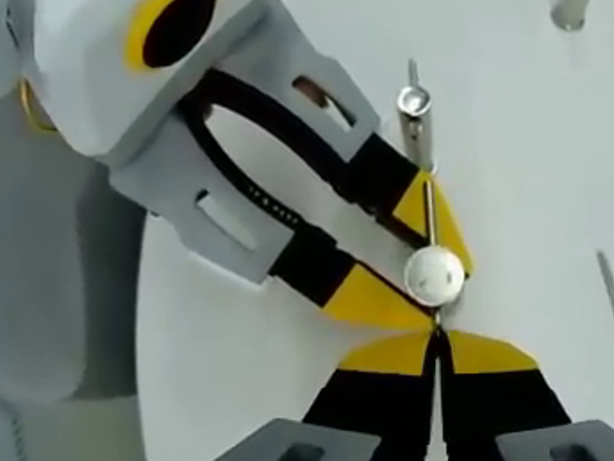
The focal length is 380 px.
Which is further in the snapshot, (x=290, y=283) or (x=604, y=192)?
(x=604, y=192)

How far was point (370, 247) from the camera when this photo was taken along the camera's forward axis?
7.35 inches

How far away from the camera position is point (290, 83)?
12.2cm

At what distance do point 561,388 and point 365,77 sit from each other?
205 millimetres

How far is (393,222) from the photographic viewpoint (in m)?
0.134

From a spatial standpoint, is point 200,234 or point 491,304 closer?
point 200,234

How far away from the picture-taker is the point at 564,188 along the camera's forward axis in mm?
160

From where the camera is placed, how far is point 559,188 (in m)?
0.161

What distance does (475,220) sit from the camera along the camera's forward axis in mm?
173

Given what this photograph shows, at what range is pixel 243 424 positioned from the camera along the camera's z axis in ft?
0.604

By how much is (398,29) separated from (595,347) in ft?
0.739

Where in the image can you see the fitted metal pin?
[411, 106]

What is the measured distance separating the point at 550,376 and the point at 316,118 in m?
0.154

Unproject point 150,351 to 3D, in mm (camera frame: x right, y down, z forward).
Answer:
(-100, 75, 212)

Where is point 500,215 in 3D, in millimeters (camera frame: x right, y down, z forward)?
(95, -6, 169)

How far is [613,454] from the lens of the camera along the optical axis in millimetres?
39

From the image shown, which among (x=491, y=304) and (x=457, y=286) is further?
(x=491, y=304)

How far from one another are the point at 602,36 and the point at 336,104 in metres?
0.207
